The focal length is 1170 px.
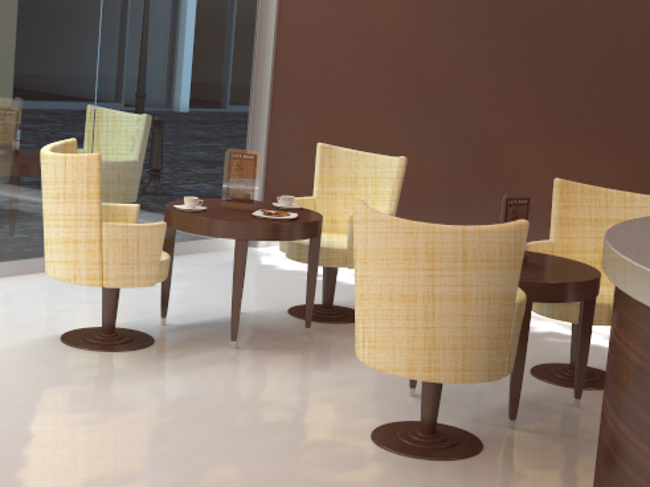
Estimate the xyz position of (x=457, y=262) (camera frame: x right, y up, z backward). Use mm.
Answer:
(512, -74, -4522)

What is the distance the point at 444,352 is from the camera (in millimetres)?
4621

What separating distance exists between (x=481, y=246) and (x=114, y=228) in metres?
2.09

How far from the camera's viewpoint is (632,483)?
131 inches

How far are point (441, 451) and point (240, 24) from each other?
483 centimetres

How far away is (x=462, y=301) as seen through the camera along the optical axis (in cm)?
457

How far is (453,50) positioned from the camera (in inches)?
317

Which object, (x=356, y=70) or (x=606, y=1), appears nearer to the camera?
(x=606, y=1)

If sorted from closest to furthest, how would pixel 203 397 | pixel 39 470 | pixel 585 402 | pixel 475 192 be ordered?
pixel 39 470 < pixel 203 397 < pixel 585 402 < pixel 475 192

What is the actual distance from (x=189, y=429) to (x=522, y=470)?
1.38m

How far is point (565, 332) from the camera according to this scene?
23.7ft

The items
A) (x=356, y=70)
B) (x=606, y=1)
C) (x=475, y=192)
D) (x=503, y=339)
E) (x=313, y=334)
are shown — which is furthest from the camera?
(x=356, y=70)

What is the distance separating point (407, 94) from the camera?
8.34m

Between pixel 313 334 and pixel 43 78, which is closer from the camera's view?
pixel 313 334

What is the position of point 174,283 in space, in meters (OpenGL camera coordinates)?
(-0.98, -0.26, -7.77)

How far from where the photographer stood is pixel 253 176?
21.5ft

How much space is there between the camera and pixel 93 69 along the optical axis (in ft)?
25.7

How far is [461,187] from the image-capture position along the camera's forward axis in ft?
26.6

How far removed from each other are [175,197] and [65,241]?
9.13 ft

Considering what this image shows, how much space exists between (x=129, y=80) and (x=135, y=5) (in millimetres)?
507

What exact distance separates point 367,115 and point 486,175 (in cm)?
111

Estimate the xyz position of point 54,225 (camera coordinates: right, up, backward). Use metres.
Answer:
(-1.33, 0.09, -5.91)

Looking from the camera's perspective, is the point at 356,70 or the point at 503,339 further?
the point at 356,70
